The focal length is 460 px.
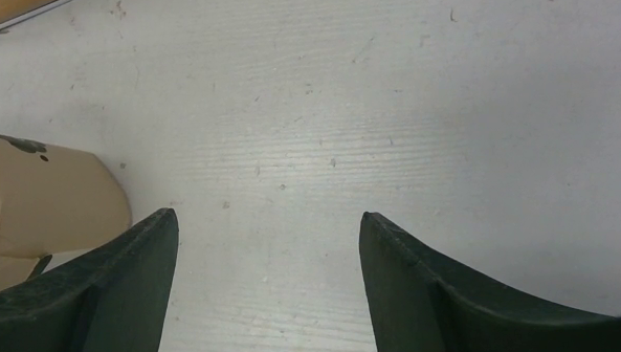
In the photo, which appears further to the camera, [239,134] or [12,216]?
[239,134]

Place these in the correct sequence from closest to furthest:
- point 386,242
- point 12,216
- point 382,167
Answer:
point 386,242 → point 12,216 → point 382,167

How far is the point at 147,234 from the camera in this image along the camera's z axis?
0.377 feet

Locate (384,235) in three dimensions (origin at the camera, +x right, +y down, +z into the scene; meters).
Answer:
(0.019, 0.015, 0.120)

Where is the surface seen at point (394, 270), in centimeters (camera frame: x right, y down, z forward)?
(2.0, 2.2, 11.0)

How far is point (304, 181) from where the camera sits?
0.997 ft

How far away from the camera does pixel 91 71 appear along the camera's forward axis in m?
0.36

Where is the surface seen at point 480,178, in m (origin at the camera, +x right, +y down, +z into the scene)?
(0.100, 0.001, 0.276)

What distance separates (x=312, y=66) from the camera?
30.8 cm

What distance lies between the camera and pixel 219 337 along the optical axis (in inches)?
12.28

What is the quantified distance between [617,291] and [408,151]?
13.2cm

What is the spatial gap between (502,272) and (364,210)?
86 mm

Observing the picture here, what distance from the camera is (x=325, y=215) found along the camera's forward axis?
299 mm

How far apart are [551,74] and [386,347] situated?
8.55 inches

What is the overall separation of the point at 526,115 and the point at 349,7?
130 mm

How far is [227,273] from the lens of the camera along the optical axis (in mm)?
313

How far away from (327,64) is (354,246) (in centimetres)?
12.1

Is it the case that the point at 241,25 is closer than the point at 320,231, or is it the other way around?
the point at 320,231

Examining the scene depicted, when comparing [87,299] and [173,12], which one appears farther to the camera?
[173,12]

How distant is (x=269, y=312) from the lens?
304 millimetres

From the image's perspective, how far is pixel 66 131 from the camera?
0.36 metres

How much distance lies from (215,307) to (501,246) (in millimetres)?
188

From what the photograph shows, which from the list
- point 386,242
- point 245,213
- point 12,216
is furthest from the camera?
point 245,213
